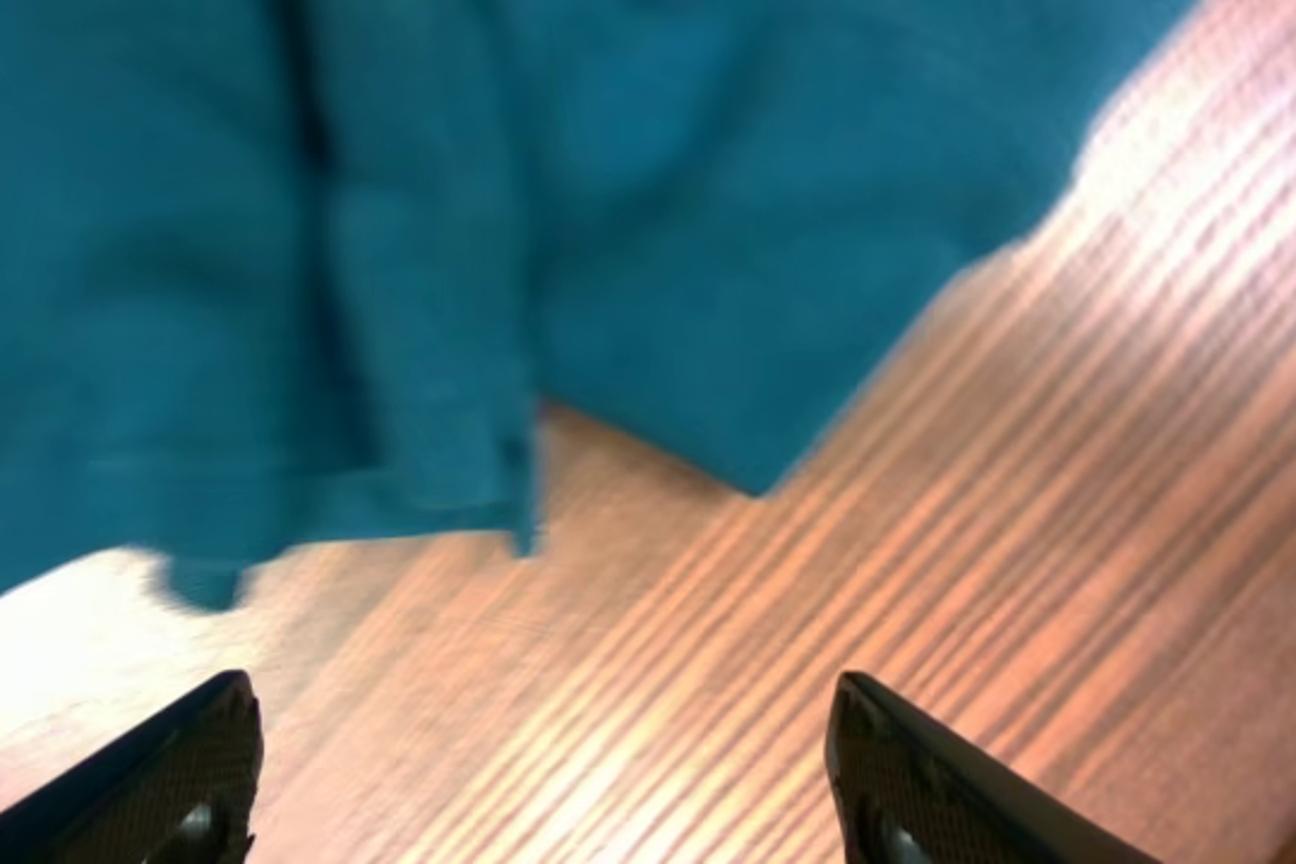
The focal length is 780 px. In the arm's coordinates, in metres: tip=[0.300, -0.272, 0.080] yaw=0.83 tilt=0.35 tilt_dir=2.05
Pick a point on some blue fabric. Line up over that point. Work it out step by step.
Blue fabric: at (217, 243)
Going straight down, the gripper lands at: (499, 530)
Offset right in the picture: about -0.055 m
Offset up in the picture: about 0.062 m
Picture right, in the arm's axes = (cos(yaw), sin(yaw)) = (cos(0.83), sin(0.83)) = (0.675, 0.738)
Picture up, in the arm's axes = (-sin(yaw), cos(yaw)) = (-0.738, 0.675)
Move = offset right * picture right + offset up * picture up = -0.055 * (0.675, 0.738) + 0.062 * (-0.738, 0.675) = (-0.083, 0.001) m
Goal = tip + move = (0.300, -0.272) + (-0.083, 0.001) = (0.217, -0.271) m
Distance to move = sqrt((-0.083)^2 + 0.001^2) = 0.083 m
Lined up before the move (within 0.02 m)? 0.083 >= 0.02, so no
